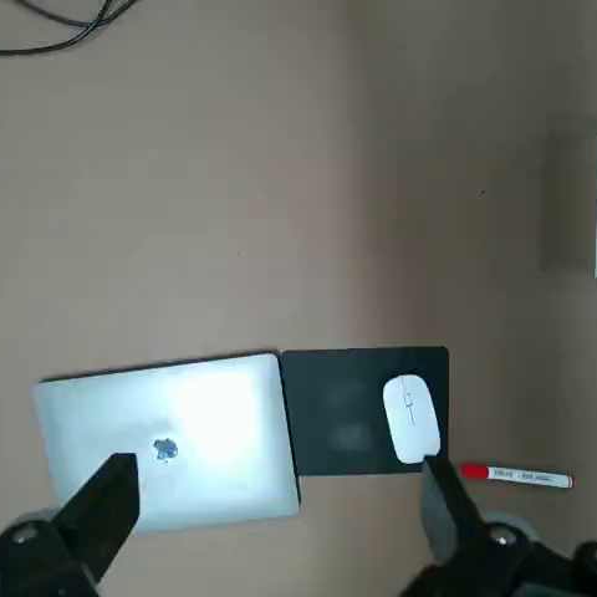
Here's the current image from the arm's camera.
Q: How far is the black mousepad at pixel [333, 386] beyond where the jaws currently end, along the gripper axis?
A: around 43.3cm
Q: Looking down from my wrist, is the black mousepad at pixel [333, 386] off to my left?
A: no
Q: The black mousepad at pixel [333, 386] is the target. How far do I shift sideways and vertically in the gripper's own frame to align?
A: right: 3.1cm and down: 10.5cm
